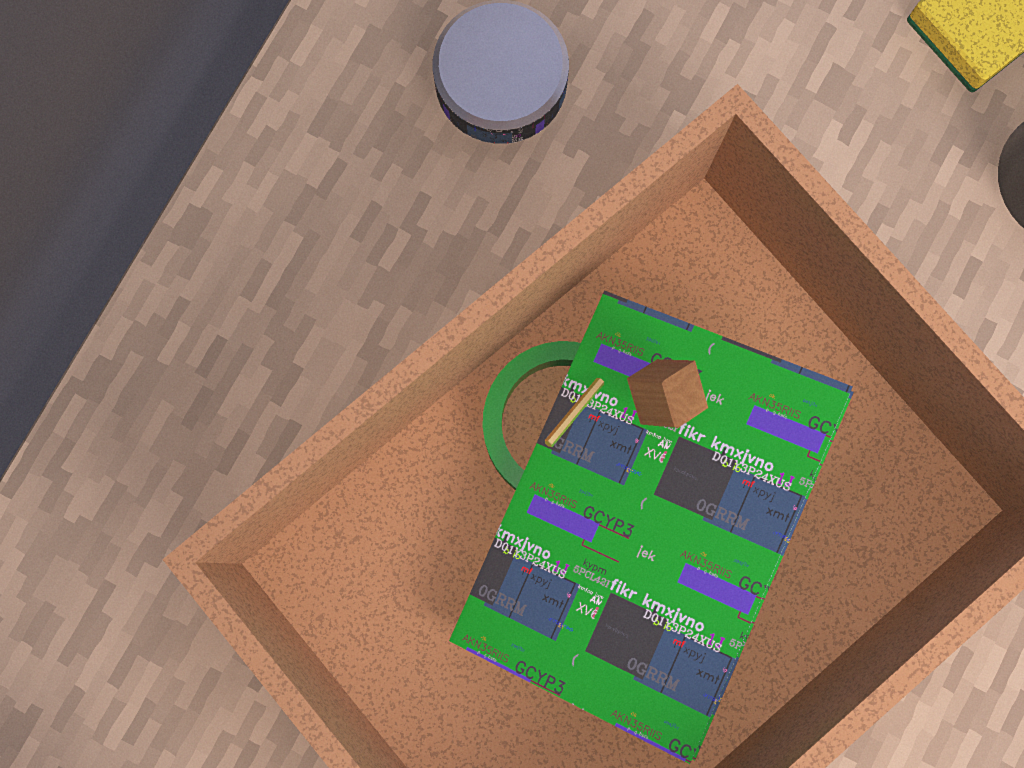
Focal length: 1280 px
Between the cube at (667, 393) and the can at (500, 71), what's the distance? [centimeters] Return JSON.
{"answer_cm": 24.2}
Length of the straight line joining the book at (651, 528) and the surface at (302, 328)? [centimeters] Return JSON.
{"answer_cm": 25.5}
Please report the distance between the lens and the cube at (667, 393). [centimeters] Return JSON.
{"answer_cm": 68.7}
Based on this photo, what's the distance between the surface at (141, 760) and the surface at (620, 487)? [centimeters] Return JSON.
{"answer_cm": 33.1}
Give the depth of the can at (500, 71) relative to the camera. [centimeters] Return JSON.
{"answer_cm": 79.3}
For this image, determine the depth of the surface at (1010, 55). [centimeters] Return JSON.
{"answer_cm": 80.5}
For the log: distance between the surface at (1010, 55) and the surface at (707, 433)? [centimeters] Return JSON.
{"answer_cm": 32.1}
